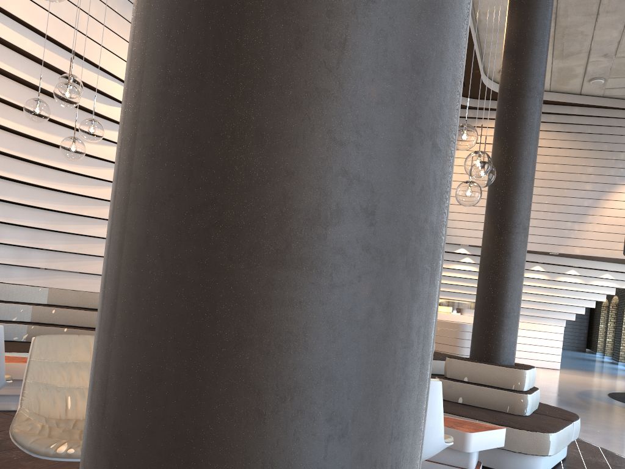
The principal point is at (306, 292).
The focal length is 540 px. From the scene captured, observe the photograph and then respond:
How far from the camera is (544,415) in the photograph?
4.35 metres

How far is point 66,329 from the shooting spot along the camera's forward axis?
5087 mm

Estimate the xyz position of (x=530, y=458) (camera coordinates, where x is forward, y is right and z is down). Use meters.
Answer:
(3.75, 1.57, 1.16)

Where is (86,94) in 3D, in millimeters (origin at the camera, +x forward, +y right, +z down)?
(4716, -1922, -1732)

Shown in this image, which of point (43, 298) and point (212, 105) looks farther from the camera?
point (43, 298)

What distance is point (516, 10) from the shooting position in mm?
4614

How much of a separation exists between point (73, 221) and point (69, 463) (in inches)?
108

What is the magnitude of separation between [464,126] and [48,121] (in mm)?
3433

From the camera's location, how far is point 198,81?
0.46 meters

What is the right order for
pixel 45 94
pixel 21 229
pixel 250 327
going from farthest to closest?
pixel 21 229, pixel 45 94, pixel 250 327

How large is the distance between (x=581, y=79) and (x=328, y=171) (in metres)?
12.7

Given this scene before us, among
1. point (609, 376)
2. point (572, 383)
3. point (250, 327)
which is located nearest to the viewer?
point (250, 327)

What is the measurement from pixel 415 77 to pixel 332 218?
155 mm

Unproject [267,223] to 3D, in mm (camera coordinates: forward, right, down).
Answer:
(441, -32, -56)

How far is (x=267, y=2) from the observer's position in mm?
445

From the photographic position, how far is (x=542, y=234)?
39.4 feet

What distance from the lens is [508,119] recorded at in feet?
15.0

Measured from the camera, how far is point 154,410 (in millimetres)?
458

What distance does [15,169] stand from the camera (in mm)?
4555

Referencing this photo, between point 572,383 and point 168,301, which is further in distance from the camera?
point 572,383

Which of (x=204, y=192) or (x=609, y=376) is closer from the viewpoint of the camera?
(x=204, y=192)

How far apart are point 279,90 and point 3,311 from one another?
529 centimetres

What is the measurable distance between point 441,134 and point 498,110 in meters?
4.66
